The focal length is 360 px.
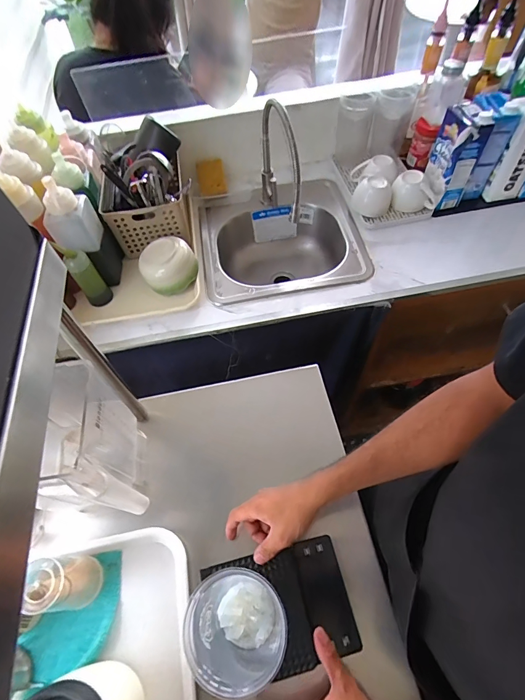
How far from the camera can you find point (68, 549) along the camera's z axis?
560mm

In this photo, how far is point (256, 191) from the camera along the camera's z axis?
3.046ft

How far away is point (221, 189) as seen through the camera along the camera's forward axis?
0.907 meters

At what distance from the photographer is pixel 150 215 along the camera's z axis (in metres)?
0.762

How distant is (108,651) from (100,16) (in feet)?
4.129

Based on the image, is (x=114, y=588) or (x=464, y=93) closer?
(x=114, y=588)

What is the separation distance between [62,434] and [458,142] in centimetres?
92.8

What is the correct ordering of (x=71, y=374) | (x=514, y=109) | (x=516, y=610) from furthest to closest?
(x=514, y=109), (x=71, y=374), (x=516, y=610)

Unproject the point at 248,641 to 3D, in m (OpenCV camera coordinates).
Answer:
(-0.016, 0.340, 0.424)

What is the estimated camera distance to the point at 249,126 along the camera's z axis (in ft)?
2.732

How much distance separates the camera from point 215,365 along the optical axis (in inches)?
32.84

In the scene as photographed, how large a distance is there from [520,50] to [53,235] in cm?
112.2

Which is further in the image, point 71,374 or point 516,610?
point 71,374

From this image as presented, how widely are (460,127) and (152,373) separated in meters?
0.820

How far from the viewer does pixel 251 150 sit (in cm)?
88.4

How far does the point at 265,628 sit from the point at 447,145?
0.927 metres

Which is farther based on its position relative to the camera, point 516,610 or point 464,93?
point 464,93

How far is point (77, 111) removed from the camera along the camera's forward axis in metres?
0.997

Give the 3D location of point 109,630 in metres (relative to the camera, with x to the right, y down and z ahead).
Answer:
(-0.191, 0.352, 0.456)

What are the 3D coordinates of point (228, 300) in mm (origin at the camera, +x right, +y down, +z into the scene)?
(-74, -107, 782)

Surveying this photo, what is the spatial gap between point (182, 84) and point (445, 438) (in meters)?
1.132

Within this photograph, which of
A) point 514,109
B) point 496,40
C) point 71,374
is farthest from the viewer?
point 496,40

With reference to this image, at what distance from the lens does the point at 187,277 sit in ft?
2.523
